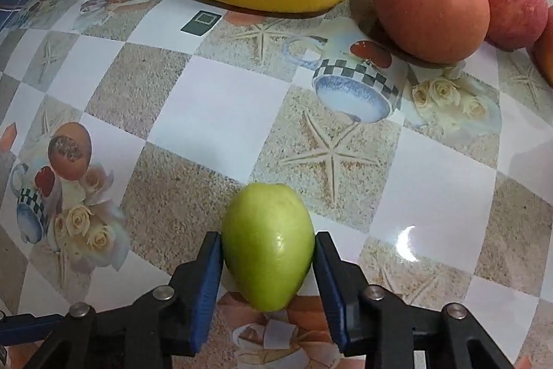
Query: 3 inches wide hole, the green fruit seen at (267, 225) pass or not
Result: yes
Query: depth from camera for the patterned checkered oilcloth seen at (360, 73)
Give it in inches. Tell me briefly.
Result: That's 6.0 inches.
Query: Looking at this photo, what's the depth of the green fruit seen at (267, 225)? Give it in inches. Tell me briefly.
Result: The camera is 4.0 inches from the green fruit seen at (267, 225).
